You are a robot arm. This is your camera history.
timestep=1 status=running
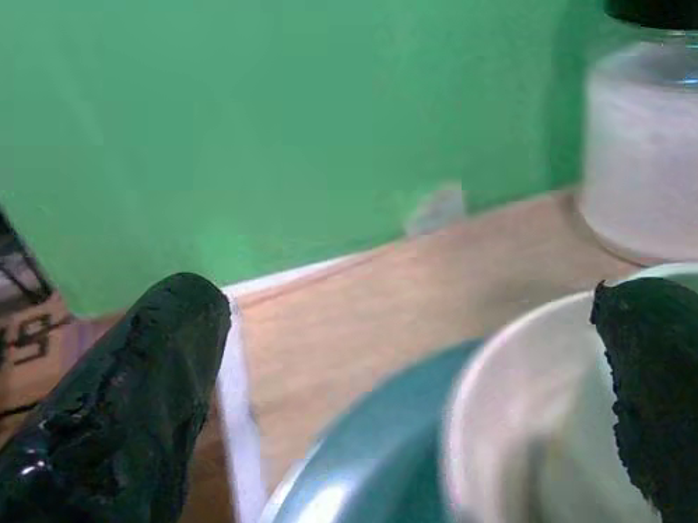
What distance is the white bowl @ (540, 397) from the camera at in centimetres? approx. 18.4 cm
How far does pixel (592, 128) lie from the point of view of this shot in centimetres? approx. 28.8 cm
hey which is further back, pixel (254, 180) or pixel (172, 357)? pixel (254, 180)
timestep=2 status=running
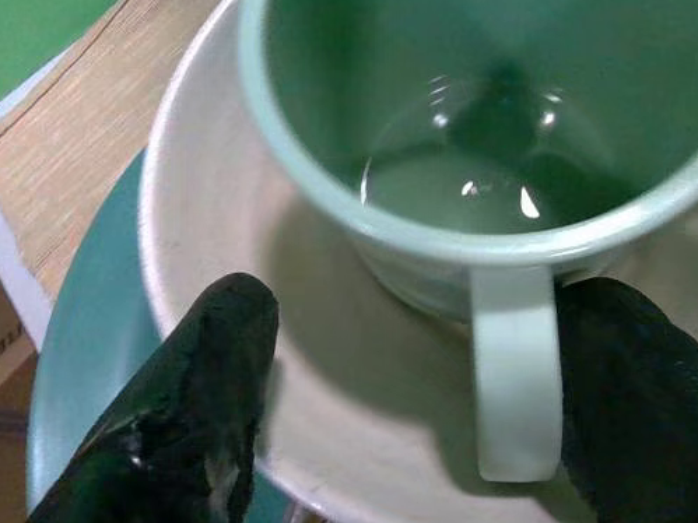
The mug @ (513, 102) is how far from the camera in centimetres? approx. 13.7 cm
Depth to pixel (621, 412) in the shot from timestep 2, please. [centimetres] approx. 7.2 cm
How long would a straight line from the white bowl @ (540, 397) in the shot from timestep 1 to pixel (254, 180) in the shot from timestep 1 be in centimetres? approx. 20.7 cm
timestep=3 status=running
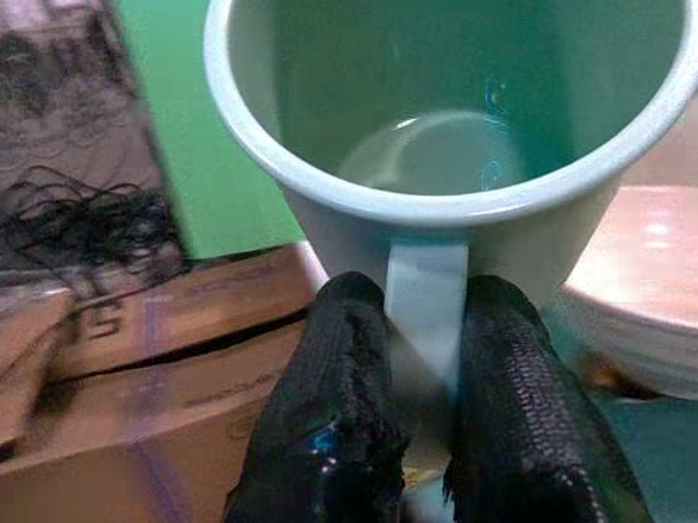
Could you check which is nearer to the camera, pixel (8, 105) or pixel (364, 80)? pixel (364, 80)
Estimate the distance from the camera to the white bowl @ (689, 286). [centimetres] approx. 27.9 cm
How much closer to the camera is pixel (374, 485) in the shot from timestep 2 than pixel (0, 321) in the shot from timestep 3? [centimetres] 73.7 cm
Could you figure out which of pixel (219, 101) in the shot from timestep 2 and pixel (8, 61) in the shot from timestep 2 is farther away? pixel (8, 61) in the shot from timestep 2
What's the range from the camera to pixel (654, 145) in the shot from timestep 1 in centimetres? approx. 25.5 cm
